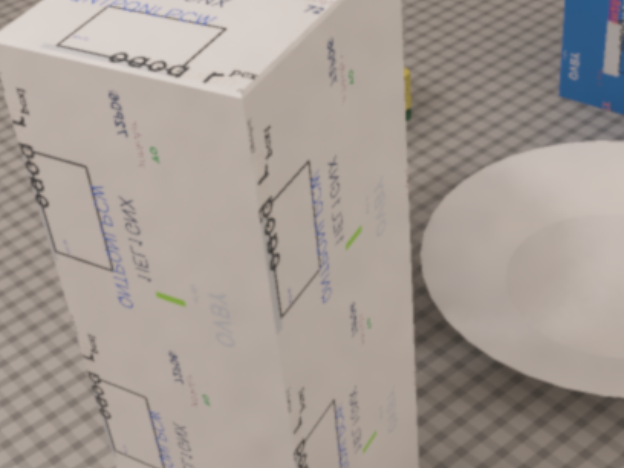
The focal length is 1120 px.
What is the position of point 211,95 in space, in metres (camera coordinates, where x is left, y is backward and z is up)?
(0.020, -0.222, 0.027)

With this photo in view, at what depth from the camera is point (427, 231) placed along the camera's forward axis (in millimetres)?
470

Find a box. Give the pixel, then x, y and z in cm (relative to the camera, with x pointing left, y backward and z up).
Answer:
(234, 243), at (1.7, -24.6, -0.2)

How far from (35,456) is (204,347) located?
0.169 metres

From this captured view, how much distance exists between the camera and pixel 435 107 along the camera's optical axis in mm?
577

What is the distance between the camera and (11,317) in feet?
1.570

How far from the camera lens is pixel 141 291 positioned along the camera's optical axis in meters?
0.276

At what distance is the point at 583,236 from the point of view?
0.483m

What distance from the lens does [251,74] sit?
0.734 feet

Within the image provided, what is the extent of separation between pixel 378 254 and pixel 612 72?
11.29 inches

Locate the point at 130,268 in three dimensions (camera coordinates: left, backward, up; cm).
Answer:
(4.4, -27.2, -0.8)

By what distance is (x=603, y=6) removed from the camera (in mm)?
529

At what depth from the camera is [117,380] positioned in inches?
12.12
